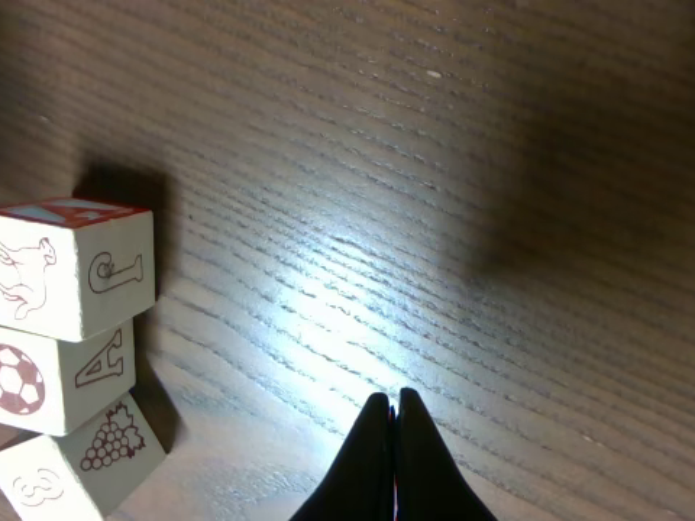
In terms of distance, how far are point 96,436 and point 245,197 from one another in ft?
0.284

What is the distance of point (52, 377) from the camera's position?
12.8 cm

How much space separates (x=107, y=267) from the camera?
12.7 centimetres

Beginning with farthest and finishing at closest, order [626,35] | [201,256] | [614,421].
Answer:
1. [201,256]
2. [614,421]
3. [626,35]

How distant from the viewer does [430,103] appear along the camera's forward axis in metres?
0.112

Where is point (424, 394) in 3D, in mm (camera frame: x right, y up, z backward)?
(22, -38, -132)

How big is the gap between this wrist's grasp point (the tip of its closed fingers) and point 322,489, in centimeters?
3.7

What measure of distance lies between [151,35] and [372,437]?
11.7cm

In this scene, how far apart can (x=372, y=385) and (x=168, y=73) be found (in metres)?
0.103

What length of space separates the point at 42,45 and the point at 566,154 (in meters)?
0.144

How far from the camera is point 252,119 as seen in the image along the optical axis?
0.125m

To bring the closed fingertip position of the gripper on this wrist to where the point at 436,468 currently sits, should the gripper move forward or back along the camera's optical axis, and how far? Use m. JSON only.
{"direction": "back", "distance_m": 0.032}

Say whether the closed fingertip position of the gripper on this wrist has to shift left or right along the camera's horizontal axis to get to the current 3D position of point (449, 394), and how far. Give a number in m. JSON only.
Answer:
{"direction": "right", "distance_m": 0.021}

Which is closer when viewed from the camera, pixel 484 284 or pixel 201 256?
pixel 484 284

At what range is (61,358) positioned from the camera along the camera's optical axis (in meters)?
0.127

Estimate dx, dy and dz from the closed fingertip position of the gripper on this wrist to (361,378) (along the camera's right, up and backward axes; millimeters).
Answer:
(-3, 0, -42)

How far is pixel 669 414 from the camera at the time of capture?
114mm

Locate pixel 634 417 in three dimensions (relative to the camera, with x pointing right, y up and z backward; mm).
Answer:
(76, -41, -117)

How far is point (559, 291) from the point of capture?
0.375 feet

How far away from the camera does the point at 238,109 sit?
0.126 meters

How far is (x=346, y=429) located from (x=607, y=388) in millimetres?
74

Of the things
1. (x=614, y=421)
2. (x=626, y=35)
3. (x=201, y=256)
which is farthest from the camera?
(x=201, y=256)

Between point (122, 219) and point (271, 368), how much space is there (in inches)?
2.32

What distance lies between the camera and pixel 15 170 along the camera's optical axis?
0.496 ft

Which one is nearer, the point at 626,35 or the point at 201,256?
the point at 626,35

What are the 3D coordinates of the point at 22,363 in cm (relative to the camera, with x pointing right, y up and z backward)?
(-8.5, -2.7, -12.9)

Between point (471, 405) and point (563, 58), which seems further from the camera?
point (471, 405)
